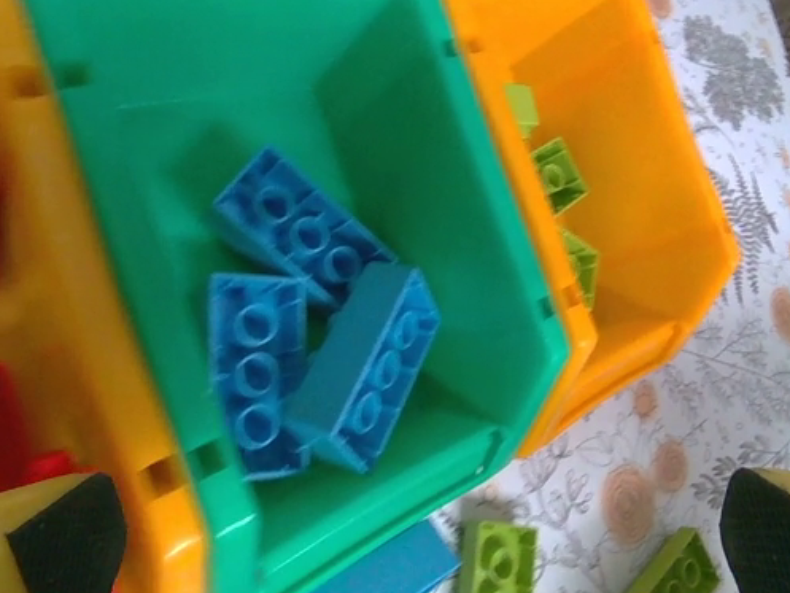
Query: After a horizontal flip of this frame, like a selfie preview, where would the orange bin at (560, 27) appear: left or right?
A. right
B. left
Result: B. left
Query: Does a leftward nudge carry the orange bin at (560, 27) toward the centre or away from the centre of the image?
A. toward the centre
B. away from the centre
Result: A. toward the centre
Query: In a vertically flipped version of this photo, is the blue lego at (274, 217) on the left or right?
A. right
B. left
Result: B. left
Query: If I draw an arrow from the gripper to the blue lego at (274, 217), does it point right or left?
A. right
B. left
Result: B. left
